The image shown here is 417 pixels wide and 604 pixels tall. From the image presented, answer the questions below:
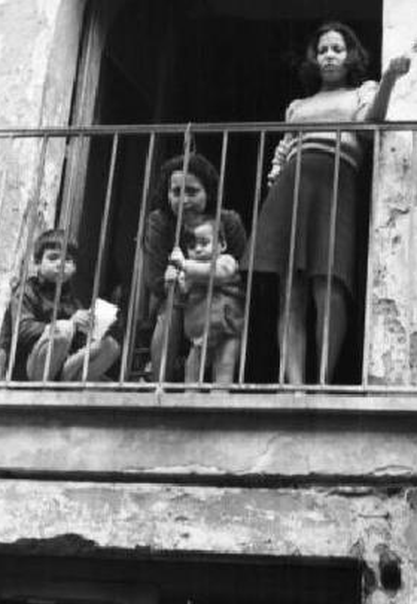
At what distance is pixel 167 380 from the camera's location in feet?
22.9

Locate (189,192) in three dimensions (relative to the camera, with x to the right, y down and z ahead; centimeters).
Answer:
(-9, -51, 691)

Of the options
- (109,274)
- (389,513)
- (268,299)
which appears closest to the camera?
(389,513)

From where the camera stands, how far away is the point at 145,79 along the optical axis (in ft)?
28.8

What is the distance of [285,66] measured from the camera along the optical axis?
969cm

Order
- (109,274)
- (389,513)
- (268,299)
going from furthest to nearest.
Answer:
(109,274)
(268,299)
(389,513)

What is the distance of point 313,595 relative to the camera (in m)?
6.13

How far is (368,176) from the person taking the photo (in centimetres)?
724

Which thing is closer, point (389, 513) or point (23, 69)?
point (389, 513)

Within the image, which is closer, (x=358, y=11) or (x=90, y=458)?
(x=90, y=458)

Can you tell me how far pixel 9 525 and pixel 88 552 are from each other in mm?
363

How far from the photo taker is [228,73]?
9750 mm

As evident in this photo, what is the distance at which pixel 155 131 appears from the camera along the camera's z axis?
682 cm

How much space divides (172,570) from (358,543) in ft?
2.70

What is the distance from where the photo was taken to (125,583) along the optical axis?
20.5 ft

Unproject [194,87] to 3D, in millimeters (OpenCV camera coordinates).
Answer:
(-91, -1382, 9515)

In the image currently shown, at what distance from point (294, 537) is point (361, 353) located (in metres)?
1.61

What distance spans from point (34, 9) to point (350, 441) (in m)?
2.97

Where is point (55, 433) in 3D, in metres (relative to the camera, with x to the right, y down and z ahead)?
(-0.65, 0.56, 6.38)

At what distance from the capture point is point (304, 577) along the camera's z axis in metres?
6.12

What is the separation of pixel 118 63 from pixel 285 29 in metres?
1.72

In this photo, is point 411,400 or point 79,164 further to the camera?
point 79,164

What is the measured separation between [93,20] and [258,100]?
2.19 metres
